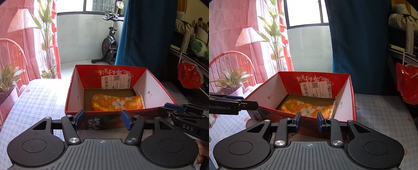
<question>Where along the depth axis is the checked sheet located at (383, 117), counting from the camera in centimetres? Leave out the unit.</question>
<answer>29.0</answer>
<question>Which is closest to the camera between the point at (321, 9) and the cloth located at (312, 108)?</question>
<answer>cloth located at (312, 108)</answer>
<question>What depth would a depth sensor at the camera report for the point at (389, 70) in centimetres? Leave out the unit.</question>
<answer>34.2</answer>
